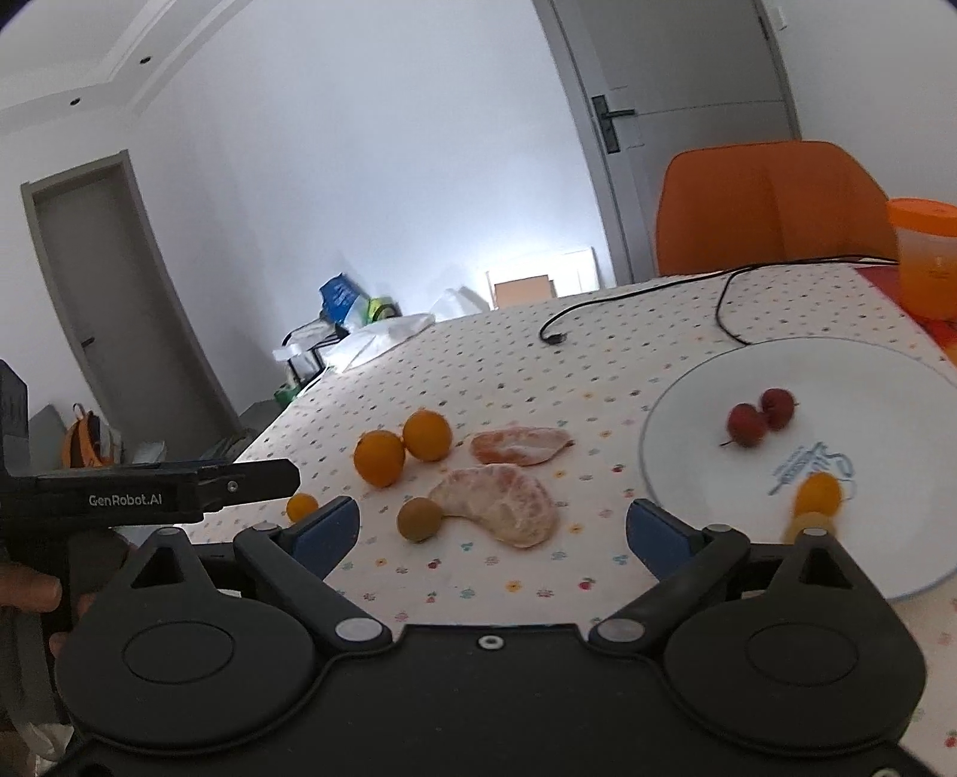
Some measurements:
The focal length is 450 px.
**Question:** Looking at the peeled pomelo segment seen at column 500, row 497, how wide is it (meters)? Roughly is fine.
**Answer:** 0.04 meters

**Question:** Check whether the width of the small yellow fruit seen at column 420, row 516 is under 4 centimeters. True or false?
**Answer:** true

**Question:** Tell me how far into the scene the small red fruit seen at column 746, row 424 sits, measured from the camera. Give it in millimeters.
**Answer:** 223 millimeters

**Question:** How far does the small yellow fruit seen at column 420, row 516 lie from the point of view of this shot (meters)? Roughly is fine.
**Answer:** 0.26 meters

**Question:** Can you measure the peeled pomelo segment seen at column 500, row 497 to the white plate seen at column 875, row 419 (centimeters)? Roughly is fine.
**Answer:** 24 centimeters

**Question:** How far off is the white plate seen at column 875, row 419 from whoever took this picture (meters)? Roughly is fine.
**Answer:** 0.20 meters

